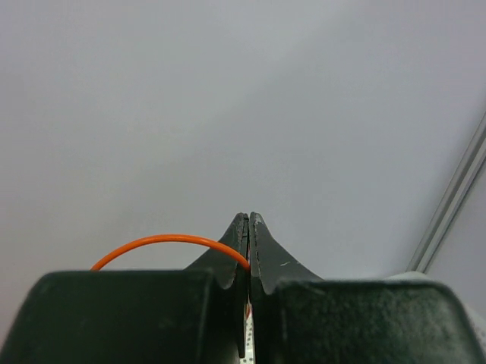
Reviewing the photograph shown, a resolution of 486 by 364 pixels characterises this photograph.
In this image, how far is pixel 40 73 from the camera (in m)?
0.273

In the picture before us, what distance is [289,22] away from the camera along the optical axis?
332 millimetres

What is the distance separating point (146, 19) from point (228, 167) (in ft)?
0.628

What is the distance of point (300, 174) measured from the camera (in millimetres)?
443

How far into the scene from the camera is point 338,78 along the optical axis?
387mm

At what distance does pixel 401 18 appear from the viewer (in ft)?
1.241

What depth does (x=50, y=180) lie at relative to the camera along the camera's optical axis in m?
0.319

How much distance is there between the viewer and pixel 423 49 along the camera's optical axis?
41.4cm

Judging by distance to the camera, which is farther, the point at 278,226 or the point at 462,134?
the point at 462,134

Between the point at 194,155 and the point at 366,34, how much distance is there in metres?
0.267

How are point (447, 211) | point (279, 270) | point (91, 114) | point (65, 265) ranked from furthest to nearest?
1. point (447, 211)
2. point (65, 265)
3. point (91, 114)
4. point (279, 270)

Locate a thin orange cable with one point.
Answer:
(167, 238)

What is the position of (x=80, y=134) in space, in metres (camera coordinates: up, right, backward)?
(0.050, -0.175, -0.310)

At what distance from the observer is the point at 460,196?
577 mm

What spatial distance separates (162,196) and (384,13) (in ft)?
1.185

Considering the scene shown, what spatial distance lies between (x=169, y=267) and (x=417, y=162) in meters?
0.457

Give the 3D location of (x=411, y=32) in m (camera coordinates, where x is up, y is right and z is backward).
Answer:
(0.201, 0.221, -0.394)

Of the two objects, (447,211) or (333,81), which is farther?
(447,211)
